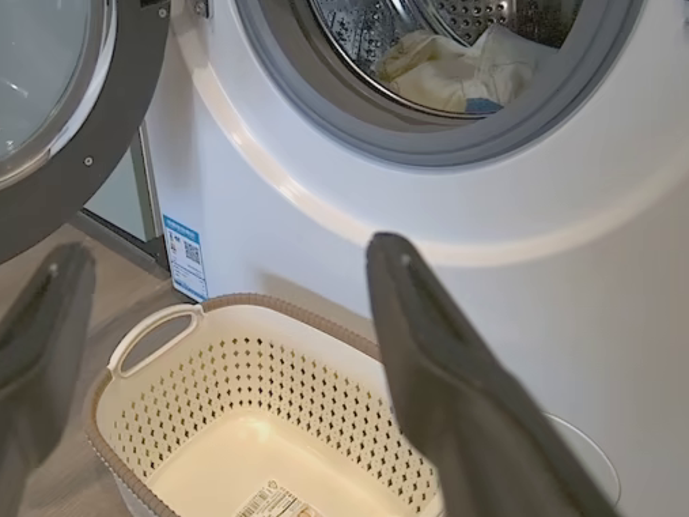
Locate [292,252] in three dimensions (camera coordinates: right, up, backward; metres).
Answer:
(-0.054, 0.006, -0.670)

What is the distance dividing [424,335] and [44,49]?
503mm

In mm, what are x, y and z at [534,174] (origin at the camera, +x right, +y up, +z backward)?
(129, 59, -481)

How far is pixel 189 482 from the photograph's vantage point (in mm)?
663

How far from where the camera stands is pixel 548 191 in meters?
0.480

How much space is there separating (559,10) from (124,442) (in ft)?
1.979

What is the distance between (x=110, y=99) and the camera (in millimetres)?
532

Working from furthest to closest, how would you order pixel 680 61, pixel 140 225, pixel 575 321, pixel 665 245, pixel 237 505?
1. pixel 140 225
2. pixel 237 505
3. pixel 575 321
4. pixel 665 245
5. pixel 680 61

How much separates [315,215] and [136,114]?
18.9 cm

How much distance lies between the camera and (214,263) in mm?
773

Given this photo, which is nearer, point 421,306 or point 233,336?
point 421,306

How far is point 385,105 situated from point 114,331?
1.598 feet

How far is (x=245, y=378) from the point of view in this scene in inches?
27.90

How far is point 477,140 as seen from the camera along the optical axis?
19.54 inches

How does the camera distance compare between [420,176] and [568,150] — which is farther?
[420,176]

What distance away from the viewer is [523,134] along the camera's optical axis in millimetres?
469

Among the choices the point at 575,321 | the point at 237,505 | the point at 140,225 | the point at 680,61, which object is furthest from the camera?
the point at 140,225

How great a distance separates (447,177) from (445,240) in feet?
0.182

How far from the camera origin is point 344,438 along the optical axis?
0.681 meters

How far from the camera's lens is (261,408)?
2.374ft

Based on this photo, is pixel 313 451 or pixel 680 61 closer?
pixel 680 61

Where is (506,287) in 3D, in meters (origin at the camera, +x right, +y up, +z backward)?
(0.117, -0.020, -0.525)

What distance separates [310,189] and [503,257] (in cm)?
19.0
